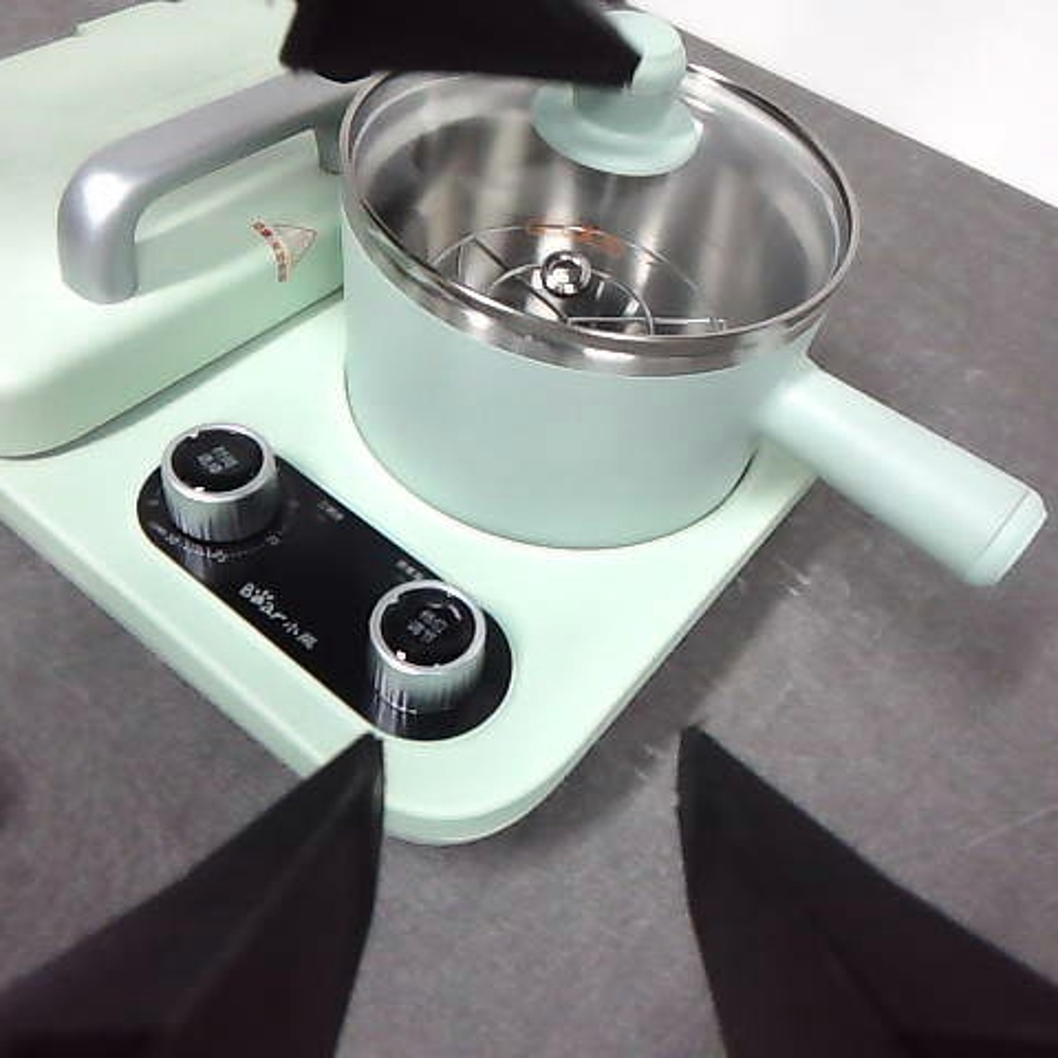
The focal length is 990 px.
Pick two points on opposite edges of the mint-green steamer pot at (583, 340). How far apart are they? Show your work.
True span ≈ 15.4 cm
Opposite edges: (674, 529), (715, 75)
Span in pixels = sqrt((715 - 674)^2 + (529 - 75)^2) = 456 px
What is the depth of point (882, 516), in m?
0.297
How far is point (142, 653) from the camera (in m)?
0.343
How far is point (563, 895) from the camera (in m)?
0.312
